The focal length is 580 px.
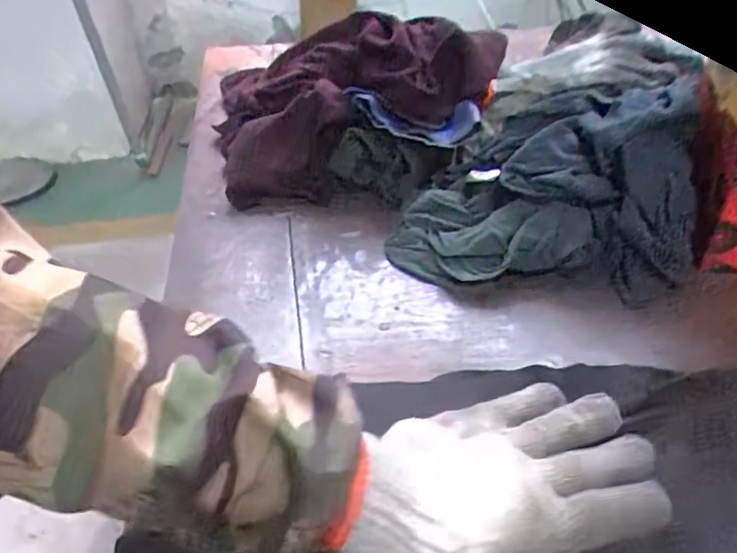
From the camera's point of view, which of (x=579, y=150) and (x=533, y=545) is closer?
(x=533, y=545)

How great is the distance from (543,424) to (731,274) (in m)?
0.263

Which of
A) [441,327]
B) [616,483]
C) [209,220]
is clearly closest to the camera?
[616,483]

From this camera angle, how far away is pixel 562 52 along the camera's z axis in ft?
2.181

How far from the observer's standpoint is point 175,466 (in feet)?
0.725

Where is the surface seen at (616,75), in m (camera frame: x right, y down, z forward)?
(0.256, -0.208, 0.604)

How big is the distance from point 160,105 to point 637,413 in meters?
2.408

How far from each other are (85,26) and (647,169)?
5.091ft

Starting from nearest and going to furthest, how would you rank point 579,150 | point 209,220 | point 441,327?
point 441,327 → point 579,150 → point 209,220

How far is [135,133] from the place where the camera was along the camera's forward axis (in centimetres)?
176.3

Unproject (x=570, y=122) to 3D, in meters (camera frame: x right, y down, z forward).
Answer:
(0.177, -0.135, 0.513)

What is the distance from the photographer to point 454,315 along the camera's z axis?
0.452 meters

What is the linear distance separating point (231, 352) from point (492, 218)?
29.3cm

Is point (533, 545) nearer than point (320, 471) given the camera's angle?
No

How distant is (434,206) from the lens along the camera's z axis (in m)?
0.519

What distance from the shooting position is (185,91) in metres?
2.222

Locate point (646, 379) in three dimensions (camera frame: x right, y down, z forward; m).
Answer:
(0.189, 0.070, 0.397)

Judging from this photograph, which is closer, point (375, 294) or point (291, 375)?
point (291, 375)

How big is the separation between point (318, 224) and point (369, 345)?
0.536 feet

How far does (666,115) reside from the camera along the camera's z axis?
461 mm

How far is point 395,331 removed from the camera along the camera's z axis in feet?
1.442

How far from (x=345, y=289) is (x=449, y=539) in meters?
0.245

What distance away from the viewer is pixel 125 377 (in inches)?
8.94
